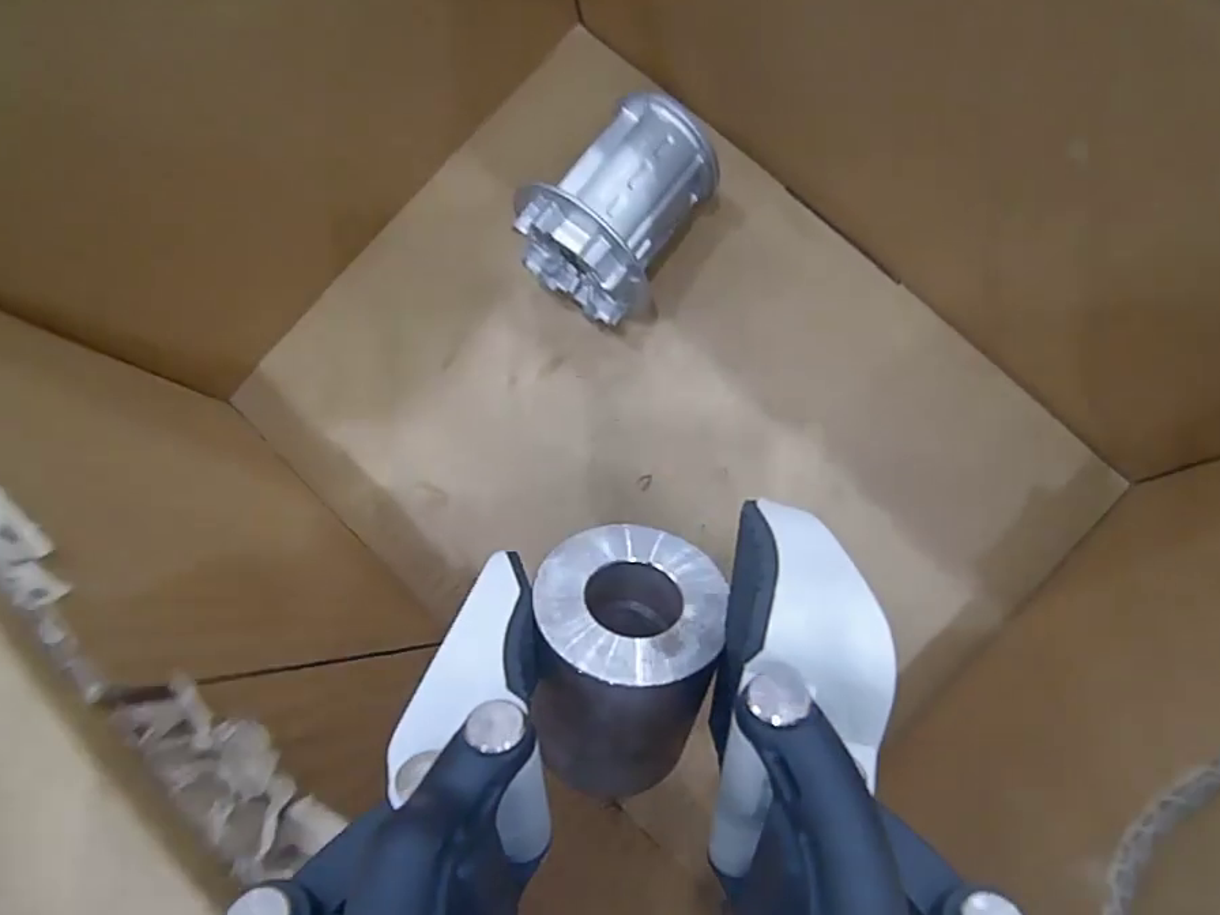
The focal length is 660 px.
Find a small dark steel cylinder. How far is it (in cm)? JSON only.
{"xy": [628, 605], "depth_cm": 12.3}
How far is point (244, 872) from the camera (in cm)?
9.9
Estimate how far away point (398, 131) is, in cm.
22.0
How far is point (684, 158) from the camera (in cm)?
21.1
